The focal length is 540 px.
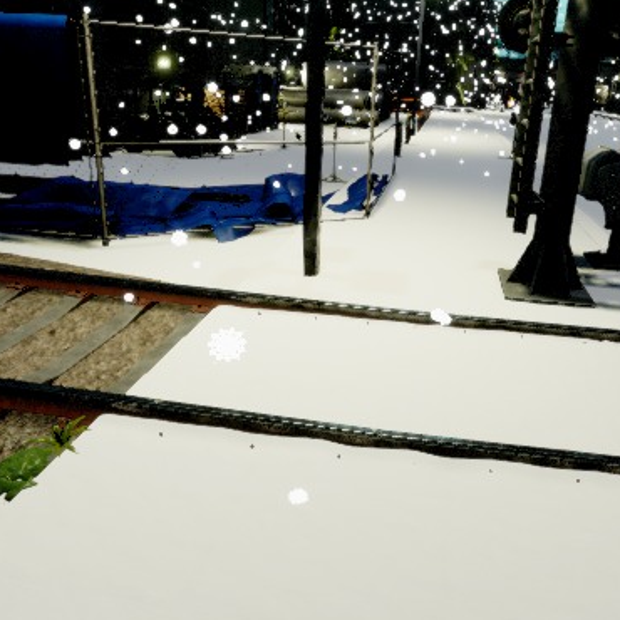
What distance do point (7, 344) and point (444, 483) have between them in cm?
418

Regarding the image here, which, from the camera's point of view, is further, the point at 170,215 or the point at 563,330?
the point at 170,215

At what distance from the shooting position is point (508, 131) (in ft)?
108

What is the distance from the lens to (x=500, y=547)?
305 centimetres

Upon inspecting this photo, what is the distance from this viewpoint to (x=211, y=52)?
74.8 ft

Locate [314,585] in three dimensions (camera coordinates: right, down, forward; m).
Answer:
(0.04, 1.35, 2.90)

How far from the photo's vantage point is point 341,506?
3372 mm

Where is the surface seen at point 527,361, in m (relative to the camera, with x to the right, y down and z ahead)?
(2.04, 0.46, 4.92)

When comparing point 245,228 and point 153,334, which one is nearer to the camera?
point 153,334

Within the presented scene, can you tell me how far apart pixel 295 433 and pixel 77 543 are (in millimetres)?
1404

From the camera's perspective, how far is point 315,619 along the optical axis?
2.74 meters

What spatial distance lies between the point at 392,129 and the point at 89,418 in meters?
27.8

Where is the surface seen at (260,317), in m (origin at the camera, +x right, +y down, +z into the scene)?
(-0.49, 0.04, 5.78)

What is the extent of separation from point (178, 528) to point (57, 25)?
6708 millimetres

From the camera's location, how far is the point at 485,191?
12.4m

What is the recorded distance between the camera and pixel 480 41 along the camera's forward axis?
5836cm

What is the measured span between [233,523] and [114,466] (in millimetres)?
949

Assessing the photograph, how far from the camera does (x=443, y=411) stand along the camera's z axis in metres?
4.21

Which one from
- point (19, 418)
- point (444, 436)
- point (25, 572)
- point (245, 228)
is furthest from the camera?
point (245, 228)

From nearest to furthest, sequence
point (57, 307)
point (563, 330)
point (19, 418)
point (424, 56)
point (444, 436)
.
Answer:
point (444, 436), point (19, 418), point (563, 330), point (57, 307), point (424, 56)

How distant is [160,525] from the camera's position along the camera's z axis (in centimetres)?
328

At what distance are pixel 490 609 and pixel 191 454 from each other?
6.67 ft

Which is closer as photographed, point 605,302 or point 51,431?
point 51,431
